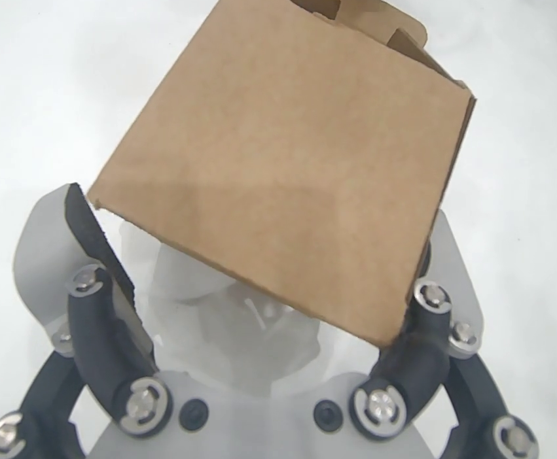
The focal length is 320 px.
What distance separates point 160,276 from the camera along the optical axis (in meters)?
0.145

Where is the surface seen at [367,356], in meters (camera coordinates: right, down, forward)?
(0.041, 0.059, 0.153)

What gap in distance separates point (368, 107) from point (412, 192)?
0.090 feet

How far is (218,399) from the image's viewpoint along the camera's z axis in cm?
6.0

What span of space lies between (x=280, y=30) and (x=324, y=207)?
54 millimetres

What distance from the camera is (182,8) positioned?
0.168 m

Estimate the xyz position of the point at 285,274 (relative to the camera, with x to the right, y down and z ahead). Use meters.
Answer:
(0.002, 0.012, 0.090)

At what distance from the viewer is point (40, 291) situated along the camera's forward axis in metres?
0.079

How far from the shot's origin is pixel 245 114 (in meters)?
0.084

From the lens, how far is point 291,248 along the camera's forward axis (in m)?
0.090

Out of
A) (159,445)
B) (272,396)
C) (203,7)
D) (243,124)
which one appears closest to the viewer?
(159,445)

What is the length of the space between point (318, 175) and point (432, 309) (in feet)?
0.149

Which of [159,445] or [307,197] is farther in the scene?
[307,197]

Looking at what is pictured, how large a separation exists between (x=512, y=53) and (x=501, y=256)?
0.462 feet

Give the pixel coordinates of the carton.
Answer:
(288, 153)

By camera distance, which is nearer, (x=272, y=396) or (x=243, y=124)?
(x=243, y=124)

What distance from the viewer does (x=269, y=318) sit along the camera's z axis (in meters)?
0.150

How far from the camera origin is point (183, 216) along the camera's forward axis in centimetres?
8.6
